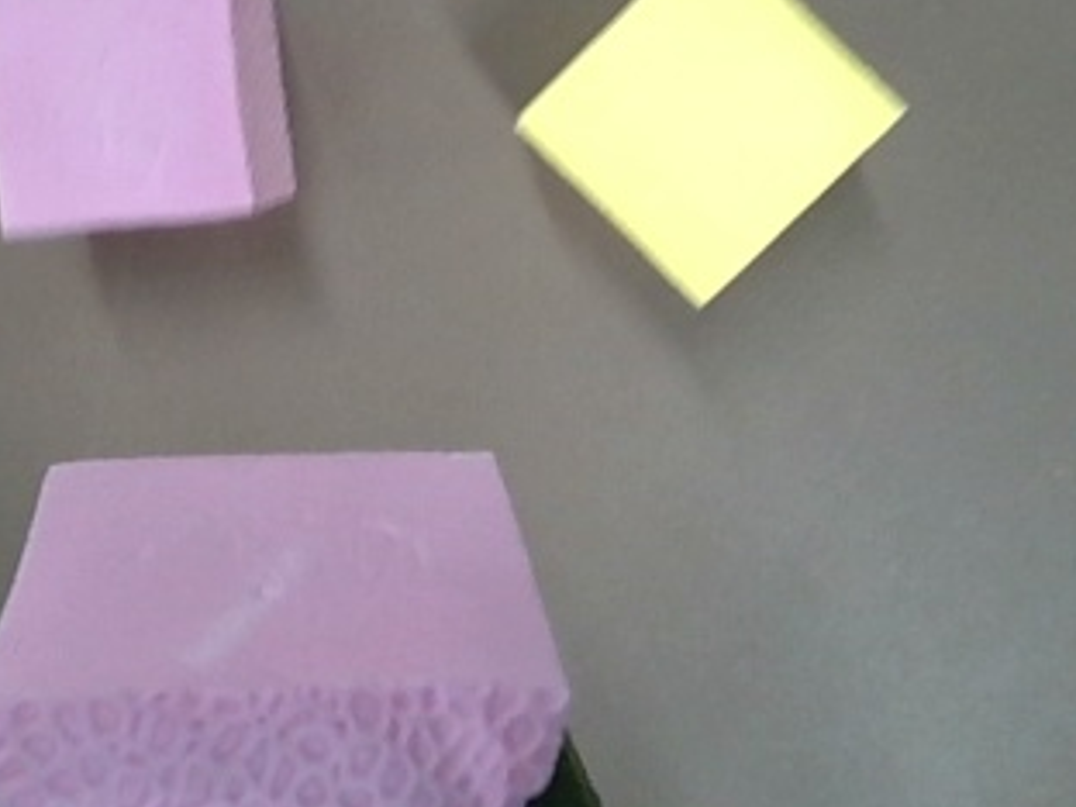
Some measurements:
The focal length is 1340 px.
which way must the yellow block @ (715, 108) travel sideways to end up centred in the photo? Answer: left
Is the yellow block @ (715, 108) narrow enough for fingers limited to a 15cm opening? Answer: Yes
